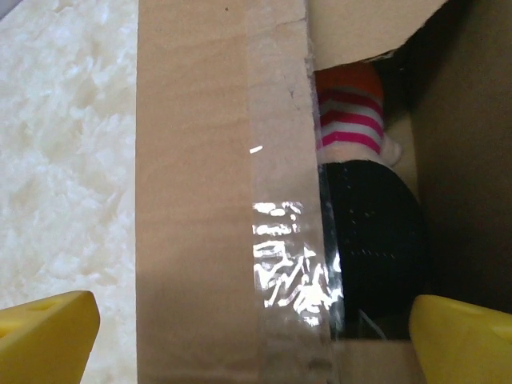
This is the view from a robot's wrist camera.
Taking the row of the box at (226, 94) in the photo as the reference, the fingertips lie below it.
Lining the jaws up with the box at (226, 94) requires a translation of 1 cm left and 5 cm up.
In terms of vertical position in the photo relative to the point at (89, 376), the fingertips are further up.
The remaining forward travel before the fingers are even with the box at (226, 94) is 5 cm.
